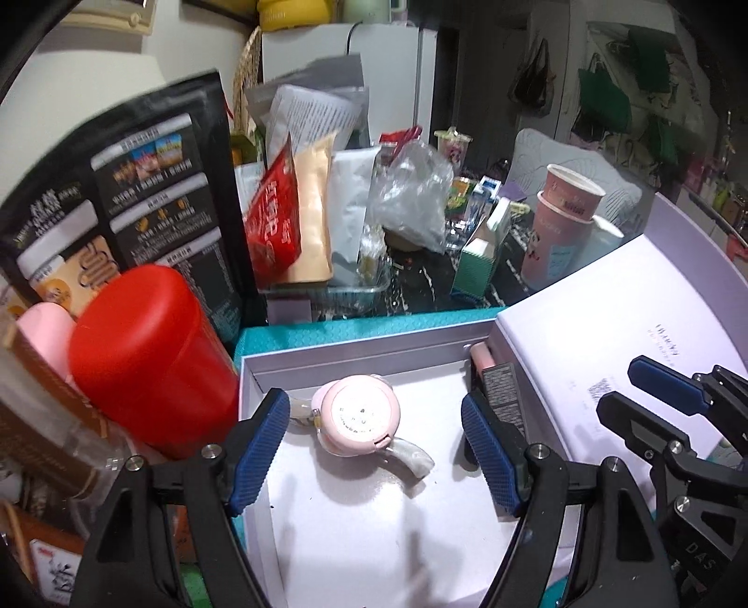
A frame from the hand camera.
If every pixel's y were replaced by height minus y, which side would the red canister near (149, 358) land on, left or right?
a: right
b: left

b

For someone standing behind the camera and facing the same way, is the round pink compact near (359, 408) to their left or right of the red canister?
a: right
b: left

a

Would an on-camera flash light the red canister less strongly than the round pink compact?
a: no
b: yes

a

